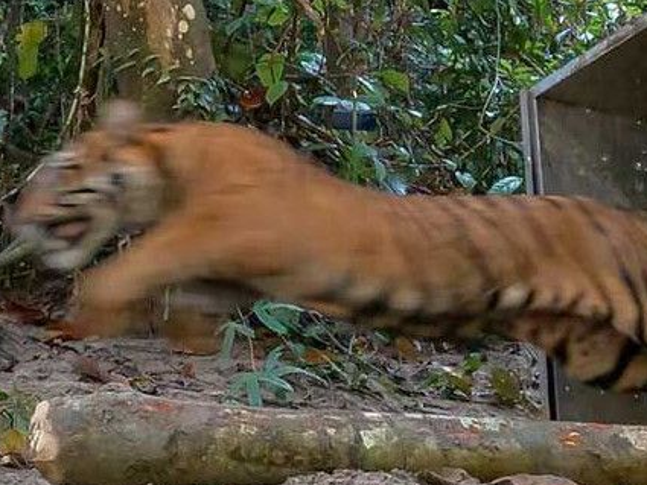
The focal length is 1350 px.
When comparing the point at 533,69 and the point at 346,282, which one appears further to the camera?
the point at 533,69

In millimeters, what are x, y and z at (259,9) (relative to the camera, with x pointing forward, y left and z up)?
(5465, 258, 940)

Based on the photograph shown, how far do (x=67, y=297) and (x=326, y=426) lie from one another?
2.58m

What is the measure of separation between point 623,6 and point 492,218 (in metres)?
4.63

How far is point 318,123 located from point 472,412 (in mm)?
1397

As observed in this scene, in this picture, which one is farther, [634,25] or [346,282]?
[634,25]

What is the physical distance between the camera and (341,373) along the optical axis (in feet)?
16.1

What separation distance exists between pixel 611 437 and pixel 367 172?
2208 millimetres

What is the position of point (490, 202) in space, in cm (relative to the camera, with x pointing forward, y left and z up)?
(414, -51, 12)

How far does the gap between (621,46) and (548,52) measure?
2735 millimetres

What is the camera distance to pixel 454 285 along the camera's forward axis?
3851mm

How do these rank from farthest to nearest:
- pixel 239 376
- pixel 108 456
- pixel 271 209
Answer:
1. pixel 239 376
2. pixel 271 209
3. pixel 108 456

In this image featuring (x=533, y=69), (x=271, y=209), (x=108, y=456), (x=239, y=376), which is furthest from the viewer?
(x=533, y=69)

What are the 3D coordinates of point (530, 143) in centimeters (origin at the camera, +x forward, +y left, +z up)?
(511, -78, 37)

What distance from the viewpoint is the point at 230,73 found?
5419mm

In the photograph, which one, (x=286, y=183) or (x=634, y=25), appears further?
(x=634, y=25)

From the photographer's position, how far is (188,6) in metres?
4.88

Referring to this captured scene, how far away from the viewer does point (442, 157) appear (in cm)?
638

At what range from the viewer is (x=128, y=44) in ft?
15.9

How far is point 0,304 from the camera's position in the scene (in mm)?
5192

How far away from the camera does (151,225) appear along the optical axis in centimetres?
391

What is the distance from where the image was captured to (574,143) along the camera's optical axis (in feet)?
17.1

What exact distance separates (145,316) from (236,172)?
1449 millimetres
